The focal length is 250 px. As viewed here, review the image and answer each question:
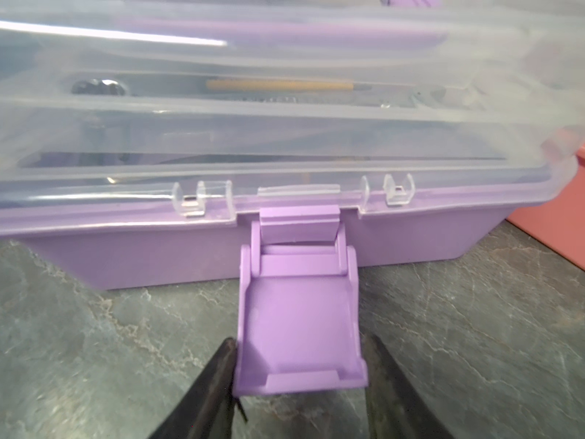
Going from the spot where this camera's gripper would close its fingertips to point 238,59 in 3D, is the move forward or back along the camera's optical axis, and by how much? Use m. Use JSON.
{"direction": "back", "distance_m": 0.030}

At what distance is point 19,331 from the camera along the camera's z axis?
0.446 ft

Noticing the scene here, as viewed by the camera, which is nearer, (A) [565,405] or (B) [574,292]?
(A) [565,405]

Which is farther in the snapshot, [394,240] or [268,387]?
[394,240]

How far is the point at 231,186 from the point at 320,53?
4.7cm

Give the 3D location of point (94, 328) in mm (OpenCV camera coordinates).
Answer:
(-108, 56, 138)

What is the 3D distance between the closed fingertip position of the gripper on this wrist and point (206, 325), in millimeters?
67

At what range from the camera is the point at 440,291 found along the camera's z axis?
15.4 centimetres

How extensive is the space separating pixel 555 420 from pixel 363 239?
0.124 meters

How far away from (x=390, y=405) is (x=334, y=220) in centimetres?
5.3

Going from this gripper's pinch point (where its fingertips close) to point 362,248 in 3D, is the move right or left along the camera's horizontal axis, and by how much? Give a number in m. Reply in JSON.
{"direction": "right", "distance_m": 0.035}

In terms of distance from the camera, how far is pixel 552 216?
0.555ft

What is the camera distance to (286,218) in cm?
8.7

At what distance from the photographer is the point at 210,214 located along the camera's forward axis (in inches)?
3.37

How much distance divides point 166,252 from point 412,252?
130 millimetres

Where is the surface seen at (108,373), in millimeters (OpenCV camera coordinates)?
(-92, 72, 126)

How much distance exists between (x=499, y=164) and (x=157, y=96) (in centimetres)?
12.8

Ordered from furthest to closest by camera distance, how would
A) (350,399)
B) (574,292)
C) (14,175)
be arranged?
(574,292), (350,399), (14,175)

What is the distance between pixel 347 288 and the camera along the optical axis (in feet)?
0.306

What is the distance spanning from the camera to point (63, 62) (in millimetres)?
64

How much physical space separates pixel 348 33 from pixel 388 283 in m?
0.132

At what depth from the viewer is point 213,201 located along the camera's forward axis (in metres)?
0.085

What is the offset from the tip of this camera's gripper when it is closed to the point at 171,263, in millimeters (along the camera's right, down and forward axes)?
(-61, -29, 25)

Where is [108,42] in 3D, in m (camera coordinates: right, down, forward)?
(-0.046, -0.041, 0.061)

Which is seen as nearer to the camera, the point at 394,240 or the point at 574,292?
the point at 394,240

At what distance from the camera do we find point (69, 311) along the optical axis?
5.60 inches

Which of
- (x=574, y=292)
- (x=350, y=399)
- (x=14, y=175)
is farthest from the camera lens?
(x=574, y=292)
